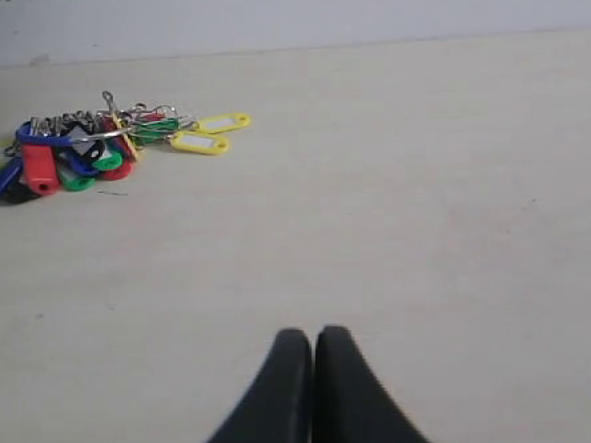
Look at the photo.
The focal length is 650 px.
**Question:** Estimate the camera's range to point (35, 25). In cm, please. Answer in a sentence.
**Answer:** I'd estimate 64.7 cm.

**Question:** Quick one: depth of point (80, 435) in cm? Answer in a sentence.
**Answer:** It's 31.6 cm away.

**Question:** Checking: how far is point (352, 112) from my camera right now in cm? Answer in a sentence.
**Answer:** Its depth is about 55.4 cm.

**Question:** Could you estimate how far point (285, 140) is from the camera in cm? Answer in a sentence.
**Answer:** The depth is 52.4 cm.

**Question:** What distance is point (549, 288) from the camera at in cm? Tell me briefly.
**Answer:** Around 37.2 cm.

